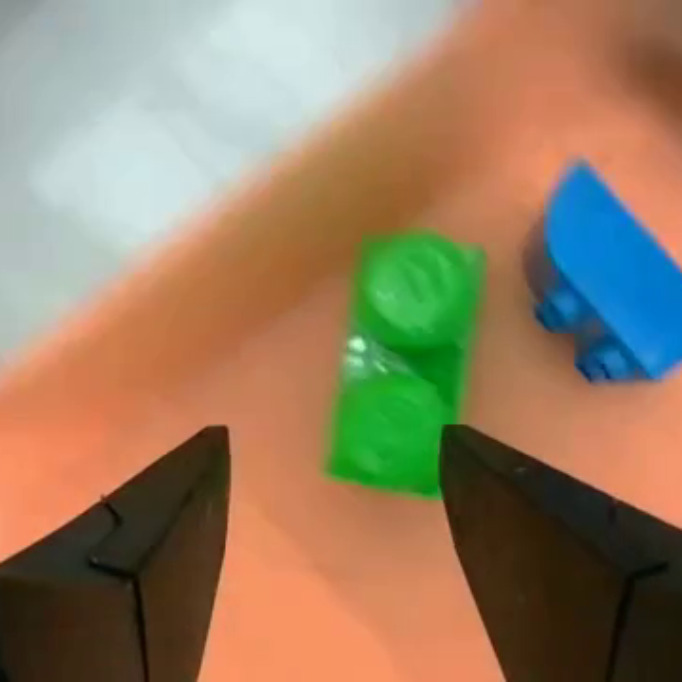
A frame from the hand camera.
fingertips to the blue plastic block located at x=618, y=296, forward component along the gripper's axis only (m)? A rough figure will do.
0.03 m
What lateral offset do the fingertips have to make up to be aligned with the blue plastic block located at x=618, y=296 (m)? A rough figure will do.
right 0.06 m
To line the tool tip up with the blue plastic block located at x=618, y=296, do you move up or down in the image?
up
